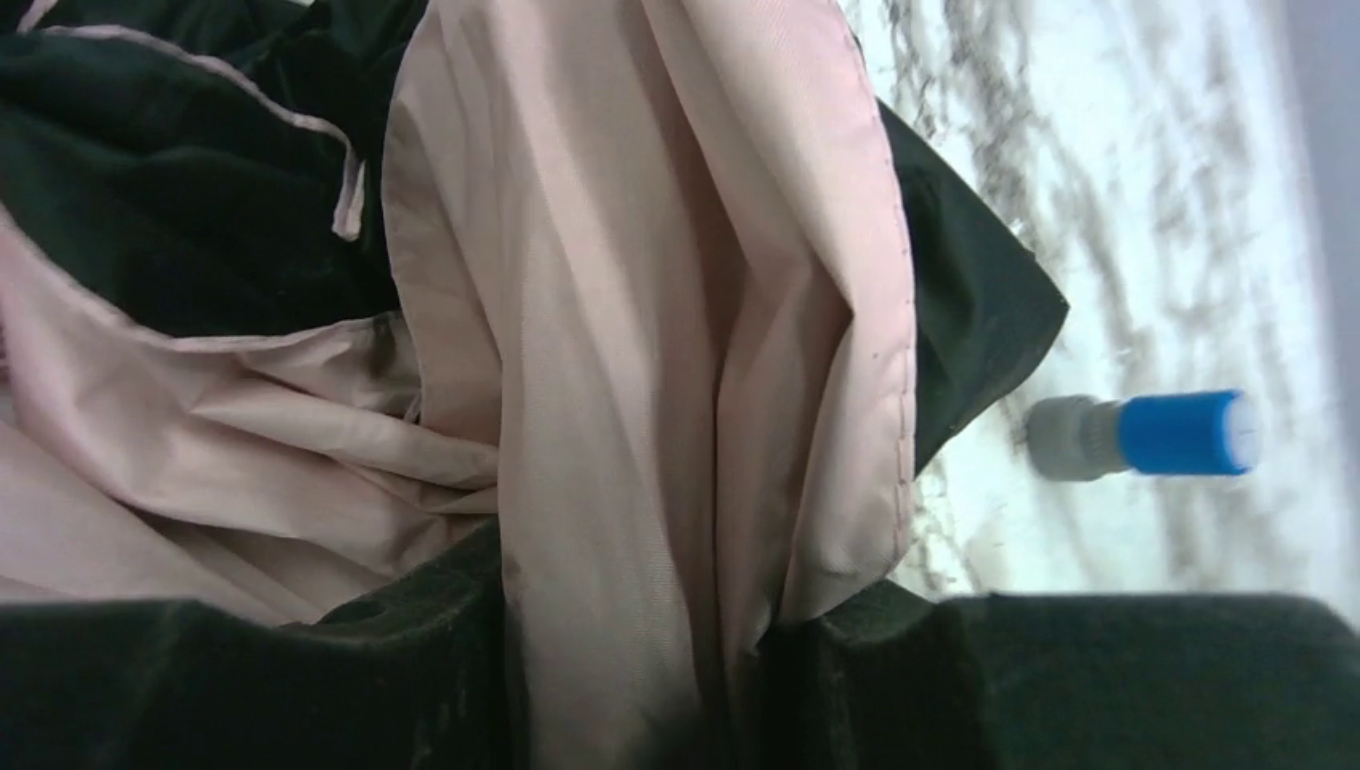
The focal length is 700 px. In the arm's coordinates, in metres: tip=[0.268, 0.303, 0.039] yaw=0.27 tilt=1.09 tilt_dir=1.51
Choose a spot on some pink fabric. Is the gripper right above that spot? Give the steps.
Pink fabric: pixel (643, 209)
Spot straight below the gripper: (604, 478)
Gap right in the picture ≈ -0.040 m (as if seen from straight overhead; perspective puts the point's pixel right of the landing spot)
Gap up in the picture ≈ 0.029 m
Picture right, in the arm's axes = (cos(yaw), sin(yaw)) = (cos(0.27), sin(0.27)) = (0.964, 0.267)
Picture up, in the arm's axes = (-sin(yaw), cos(yaw)) = (-0.267, 0.964)
Move = gap right × picture right + gap up × picture up = -0.040 × (0.964, 0.267) + 0.029 × (-0.267, 0.964) = (-0.046, 0.017) m
New position = tip + move = (0.268, 0.303) + (-0.046, 0.017) = (0.222, 0.320) m
Length of the move = √((-0.046)² + 0.017²) = 0.049 m
Lined up (within 0.02 m)? 0.049 ≥ 0.02, so no
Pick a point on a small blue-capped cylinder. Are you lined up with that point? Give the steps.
Small blue-capped cylinder: pixel (1187, 433)
Spot straight below the gripper: (604, 478)
Gap right in the picture ≈ 0.177 m
Gap up in the picture ≈ 0.012 m
Picture right, in the arm's axes = (cos(yaw), sin(yaw)) = (cos(0.27), sin(0.27)) = (0.964, 0.267)
Picture up, in the arm's axes = (-sin(yaw), cos(yaw)) = (-0.267, 0.964)
Move = gap right × picture right + gap up × picture up = 0.177 × (0.964, 0.267) + 0.012 × (-0.267, 0.964) = (0.167, 0.059) m
New position = tip + move = (0.268, 0.303) + (0.167, 0.059) = (0.435, 0.362) m
Length of the move = √(0.167² + 0.059²) = 0.177 m
Lined up (within 0.02 m)? 0.177 ≥ 0.02, so no
